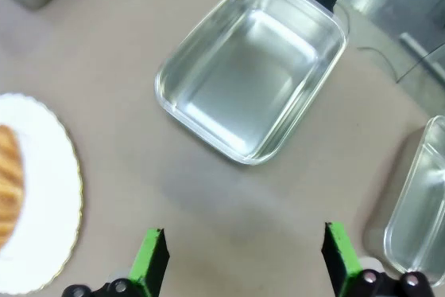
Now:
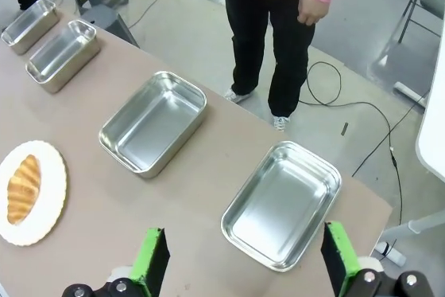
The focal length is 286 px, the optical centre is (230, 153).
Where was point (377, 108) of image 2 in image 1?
[384, 57]
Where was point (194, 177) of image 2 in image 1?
[319, 160]
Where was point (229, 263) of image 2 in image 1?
hidden
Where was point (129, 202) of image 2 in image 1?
[215, 207]
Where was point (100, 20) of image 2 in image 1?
out of view
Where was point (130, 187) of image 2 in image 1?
[213, 179]
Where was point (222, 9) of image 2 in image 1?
out of view
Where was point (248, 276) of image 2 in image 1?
hidden
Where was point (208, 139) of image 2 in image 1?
[331, 98]
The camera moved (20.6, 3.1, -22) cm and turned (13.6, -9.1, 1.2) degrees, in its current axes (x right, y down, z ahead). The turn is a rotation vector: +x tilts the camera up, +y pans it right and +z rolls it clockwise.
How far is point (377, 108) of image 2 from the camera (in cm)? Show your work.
Same point in image 1: (384, 57)
Lens distortion: too large to triangulate
Depth ~ 158.3 cm
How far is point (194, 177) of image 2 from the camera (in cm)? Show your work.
Same point in image 1: (319, 160)
Lens distortion: small
Corrected for the turn = (319, 160) rotated by (-13.6, 9.1, -1.2) degrees = (377, 230)
Disparity in x = 377 - 194 = 183 px
Pixels from centre = 377 - 230 = 147 px
Depth = (focal length * move right - pixels from centre * move ahead) / disparity = (286 * 20.6 - 147 * (-22)) / 183 = (5891.6 - (-3234)) / 183 = 9125.6 / 183 = 49.9 cm
